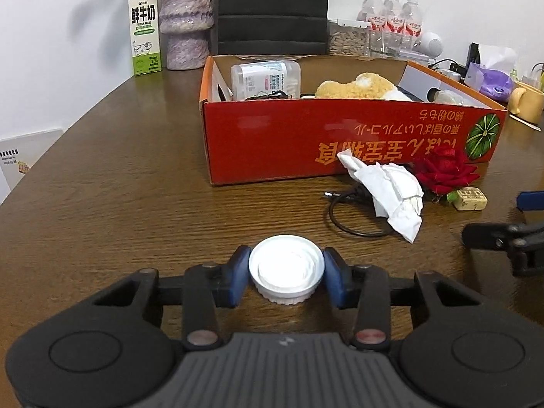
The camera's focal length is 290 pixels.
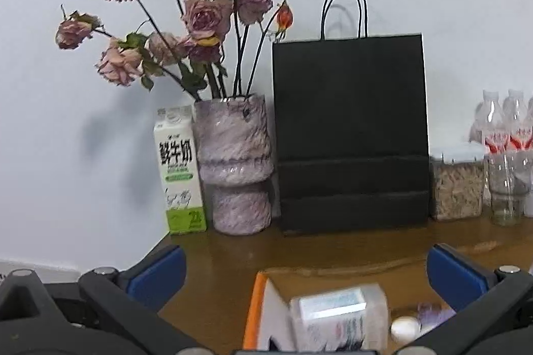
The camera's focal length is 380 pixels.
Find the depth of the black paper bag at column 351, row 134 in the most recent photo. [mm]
626mm.
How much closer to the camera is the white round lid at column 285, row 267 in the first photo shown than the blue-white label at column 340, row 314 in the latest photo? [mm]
159mm.
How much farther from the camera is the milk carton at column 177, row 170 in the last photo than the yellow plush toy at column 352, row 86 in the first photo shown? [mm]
354mm.
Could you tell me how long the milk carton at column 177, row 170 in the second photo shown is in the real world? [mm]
238mm.
